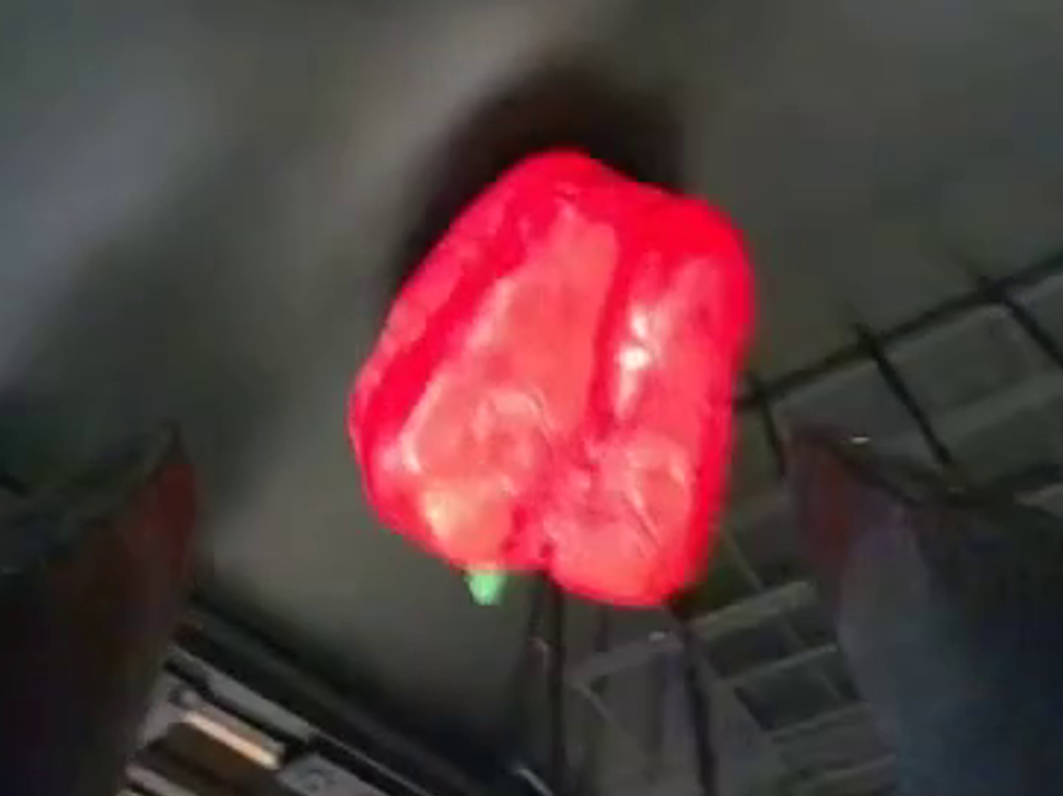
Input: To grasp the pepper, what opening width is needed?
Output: Just about 62 millimeters.
